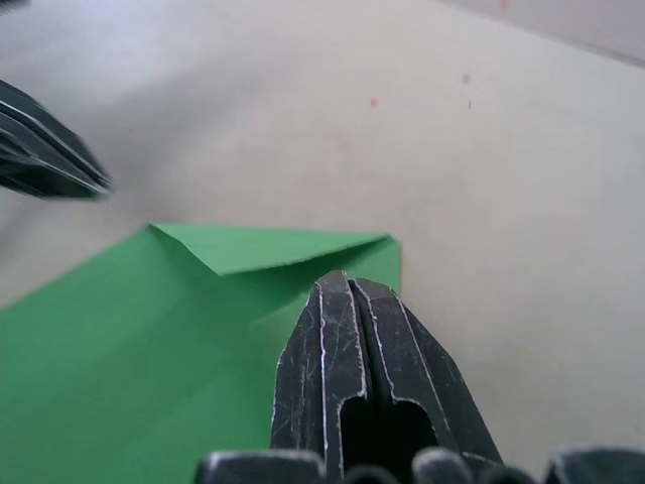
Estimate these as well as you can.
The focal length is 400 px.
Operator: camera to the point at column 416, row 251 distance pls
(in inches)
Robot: Roughly 6.4 inches from the viewpoint.
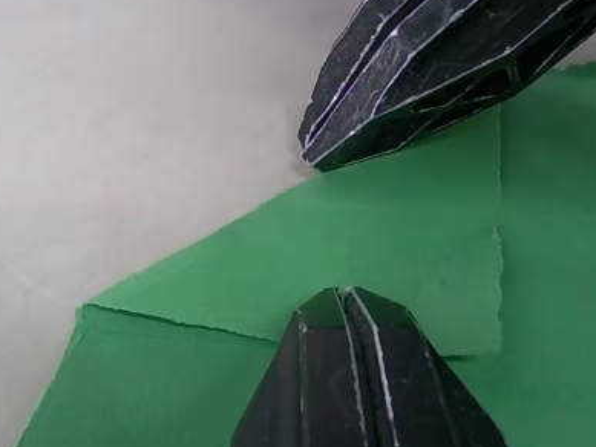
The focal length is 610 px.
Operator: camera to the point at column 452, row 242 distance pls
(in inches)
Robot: Roughly 4.3 inches from the viewpoint.
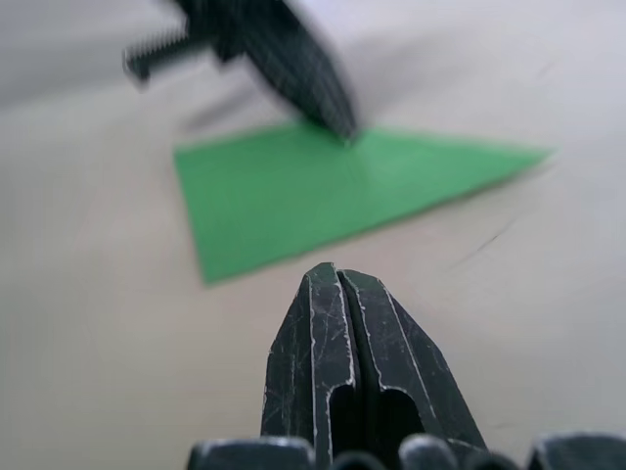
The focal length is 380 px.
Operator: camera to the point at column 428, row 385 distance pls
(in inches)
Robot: Roughly 2.4 inches from the viewpoint.
